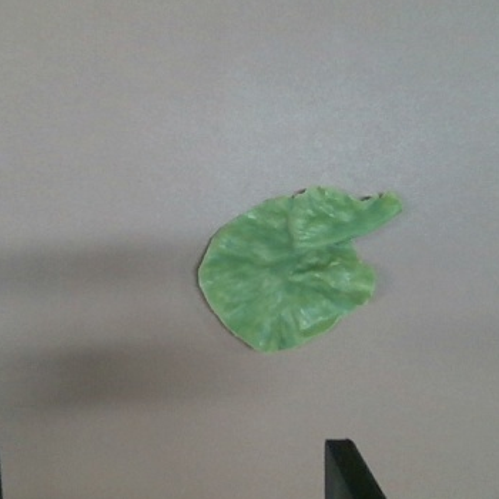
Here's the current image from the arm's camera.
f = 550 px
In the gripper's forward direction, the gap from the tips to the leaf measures 0.222 m.
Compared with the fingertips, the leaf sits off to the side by 0.068 m right.
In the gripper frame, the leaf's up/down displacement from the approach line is 0.015 m up.
